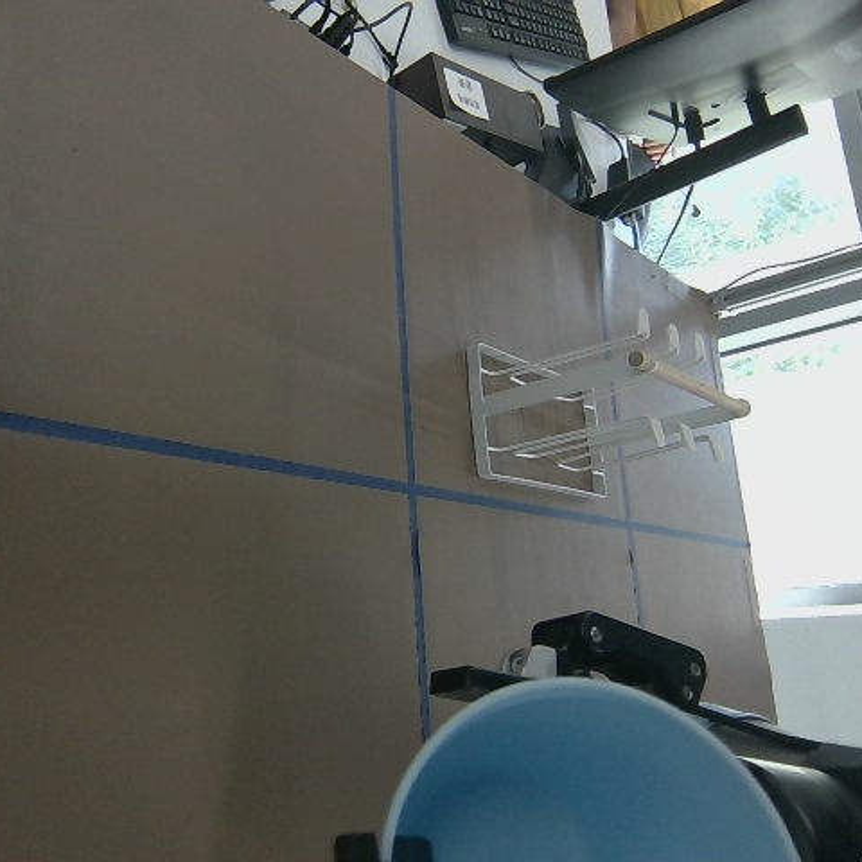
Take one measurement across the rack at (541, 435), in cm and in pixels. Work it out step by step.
Physical size ≈ 21.7 cm
Edges: (473, 434), (709, 385)
Apparent size = √((709 - 473)² + (434 - 385)²) = 241 px
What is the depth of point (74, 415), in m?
0.496
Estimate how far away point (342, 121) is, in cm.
74.4
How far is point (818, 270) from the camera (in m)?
1.223
